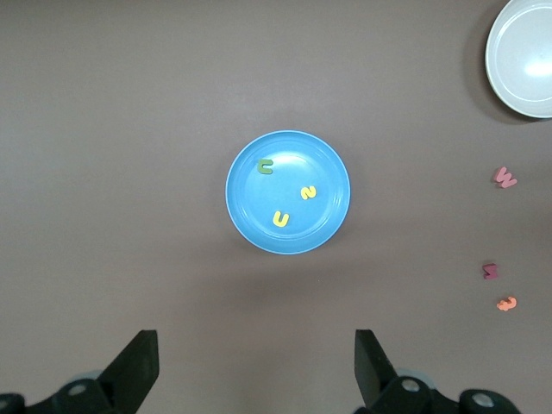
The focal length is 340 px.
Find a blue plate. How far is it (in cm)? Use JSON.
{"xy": [288, 187], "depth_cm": 54.6}
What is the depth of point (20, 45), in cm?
51.9
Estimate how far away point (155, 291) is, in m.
0.576
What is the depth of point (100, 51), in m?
0.521
